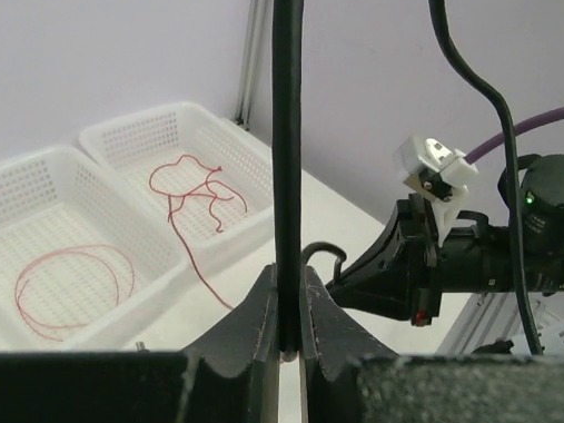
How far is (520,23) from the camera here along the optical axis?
0.66 metres

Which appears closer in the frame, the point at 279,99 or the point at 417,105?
the point at 279,99

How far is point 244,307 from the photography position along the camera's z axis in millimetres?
103

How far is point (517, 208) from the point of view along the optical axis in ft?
1.03

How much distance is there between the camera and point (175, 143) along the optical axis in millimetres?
953

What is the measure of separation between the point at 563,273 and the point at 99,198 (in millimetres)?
680

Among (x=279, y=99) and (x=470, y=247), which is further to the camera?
(x=470, y=247)

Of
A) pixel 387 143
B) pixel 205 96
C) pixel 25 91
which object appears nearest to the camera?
pixel 25 91

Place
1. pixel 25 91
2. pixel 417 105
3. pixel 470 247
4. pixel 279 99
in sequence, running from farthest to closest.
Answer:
pixel 417 105 → pixel 25 91 → pixel 470 247 → pixel 279 99

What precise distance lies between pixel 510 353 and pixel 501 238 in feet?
0.99

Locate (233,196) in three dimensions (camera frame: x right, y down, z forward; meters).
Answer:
(-0.099, -0.030, 0.890)

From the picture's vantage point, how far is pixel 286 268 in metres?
0.12

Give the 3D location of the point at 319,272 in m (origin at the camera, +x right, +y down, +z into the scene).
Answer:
(0.070, 0.112, 0.804)

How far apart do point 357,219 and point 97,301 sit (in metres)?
0.53

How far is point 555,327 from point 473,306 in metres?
0.28

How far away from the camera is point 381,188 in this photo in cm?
97.3

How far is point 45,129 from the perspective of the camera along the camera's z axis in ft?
2.42

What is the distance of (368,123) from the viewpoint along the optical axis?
92.1 centimetres

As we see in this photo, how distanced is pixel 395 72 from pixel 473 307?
0.47 meters

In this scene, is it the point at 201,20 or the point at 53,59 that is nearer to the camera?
the point at 53,59

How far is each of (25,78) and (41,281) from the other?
0.31m

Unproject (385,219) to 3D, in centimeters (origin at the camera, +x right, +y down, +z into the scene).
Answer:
(24.1, 2.0, 100.9)

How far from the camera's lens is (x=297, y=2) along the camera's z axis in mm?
92
